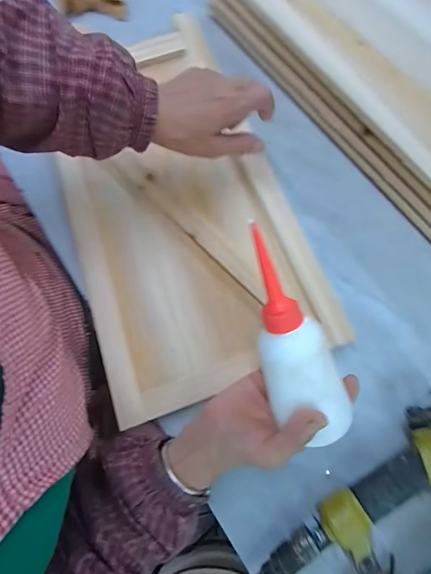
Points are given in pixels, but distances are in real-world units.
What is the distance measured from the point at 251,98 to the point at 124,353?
0.923 feet

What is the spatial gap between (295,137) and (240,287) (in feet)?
0.68

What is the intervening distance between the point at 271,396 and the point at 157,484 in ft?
0.42

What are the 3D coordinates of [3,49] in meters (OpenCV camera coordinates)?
(-0.140, -0.156, 0.223)

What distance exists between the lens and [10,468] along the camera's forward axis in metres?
0.21

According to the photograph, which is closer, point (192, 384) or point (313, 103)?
point (192, 384)

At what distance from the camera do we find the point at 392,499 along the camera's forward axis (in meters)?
0.31

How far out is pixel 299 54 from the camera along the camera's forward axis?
1.206ft

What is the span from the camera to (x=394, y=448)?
1.155 feet

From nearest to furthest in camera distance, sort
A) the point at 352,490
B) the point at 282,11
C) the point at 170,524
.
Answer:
the point at 170,524 < the point at 352,490 < the point at 282,11

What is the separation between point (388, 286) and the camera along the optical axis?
0.39 meters

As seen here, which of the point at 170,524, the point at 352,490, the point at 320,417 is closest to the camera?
the point at 320,417

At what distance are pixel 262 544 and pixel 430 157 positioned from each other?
0.42 meters

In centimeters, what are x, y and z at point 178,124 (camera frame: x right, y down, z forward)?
(-3.2, -14.1, 29.3)

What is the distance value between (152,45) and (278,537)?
574 mm

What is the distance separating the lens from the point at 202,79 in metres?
0.29

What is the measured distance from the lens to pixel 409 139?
1.143ft

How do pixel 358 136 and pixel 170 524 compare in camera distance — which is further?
pixel 358 136

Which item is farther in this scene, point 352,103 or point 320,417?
point 352,103

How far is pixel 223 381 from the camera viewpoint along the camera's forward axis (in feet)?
1.16

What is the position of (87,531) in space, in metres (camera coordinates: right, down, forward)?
(-0.108, 0.207, 0.296)

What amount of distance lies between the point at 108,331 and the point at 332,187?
31.0 centimetres

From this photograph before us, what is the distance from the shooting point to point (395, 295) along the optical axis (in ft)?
1.28
